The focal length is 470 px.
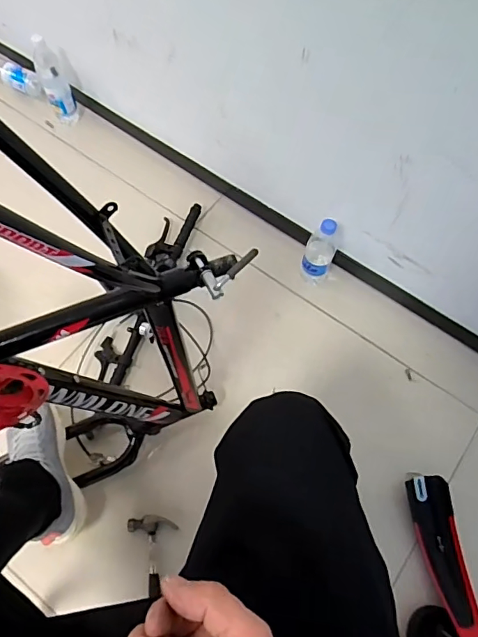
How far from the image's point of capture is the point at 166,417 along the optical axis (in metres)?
0.895

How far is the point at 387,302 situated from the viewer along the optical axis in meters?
1.116

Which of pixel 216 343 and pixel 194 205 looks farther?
pixel 194 205

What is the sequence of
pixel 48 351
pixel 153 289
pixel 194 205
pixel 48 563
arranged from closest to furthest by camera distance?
1. pixel 153 289
2. pixel 48 563
3. pixel 48 351
4. pixel 194 205

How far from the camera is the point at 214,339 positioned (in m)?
1.064

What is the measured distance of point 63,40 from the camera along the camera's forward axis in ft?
3.859

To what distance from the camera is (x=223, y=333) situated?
107.4 cm

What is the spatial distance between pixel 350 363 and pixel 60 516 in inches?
25.99

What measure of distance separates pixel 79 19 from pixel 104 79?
5.25 inches

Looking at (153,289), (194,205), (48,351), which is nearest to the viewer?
(153,289)

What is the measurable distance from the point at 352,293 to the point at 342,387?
229 mm

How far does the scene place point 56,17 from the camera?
45.82 inches

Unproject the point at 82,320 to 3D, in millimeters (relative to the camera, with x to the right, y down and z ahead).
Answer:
(-175, 3, 527)

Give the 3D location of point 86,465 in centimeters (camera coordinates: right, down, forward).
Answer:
(-30.1, 28.8, 92.8)

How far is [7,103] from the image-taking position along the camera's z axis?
1350 mm

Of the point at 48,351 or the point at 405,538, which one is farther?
the point at 48,351

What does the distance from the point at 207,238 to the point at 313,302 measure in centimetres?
30.1

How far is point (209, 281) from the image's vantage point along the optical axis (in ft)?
1.752

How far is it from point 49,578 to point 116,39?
1.109 metres

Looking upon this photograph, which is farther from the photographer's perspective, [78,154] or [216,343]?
[78,154]

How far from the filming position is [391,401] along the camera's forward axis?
3.360 ft

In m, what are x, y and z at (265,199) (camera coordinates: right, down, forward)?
(0.060, -0.274, 1.087)

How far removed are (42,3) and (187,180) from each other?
0.555 m
